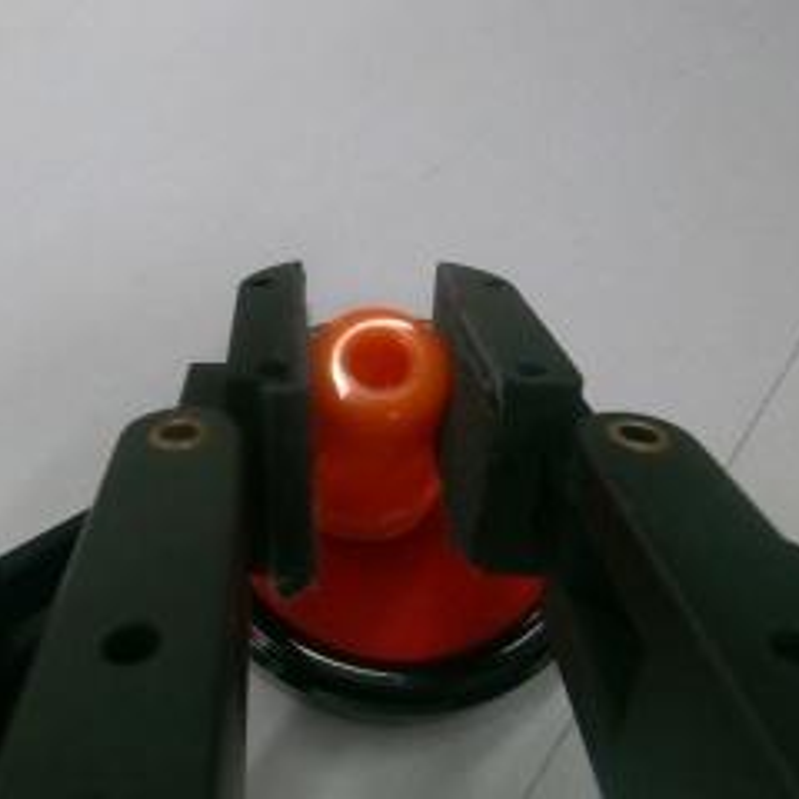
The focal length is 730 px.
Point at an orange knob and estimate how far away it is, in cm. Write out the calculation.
Pixel: (381, 377)
Opposite edges: (379, 311), (379, 537)
Apparent size = 537 − 311 = 226 px
Actual size ≈ 3.2 cm
Depth = focal length × actual size ÷ apparent size = 730 × 3.2 ÷ 226 = 10.3 cm
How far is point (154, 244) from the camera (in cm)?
15.9
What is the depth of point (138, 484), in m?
0.067
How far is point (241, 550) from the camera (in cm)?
6.7
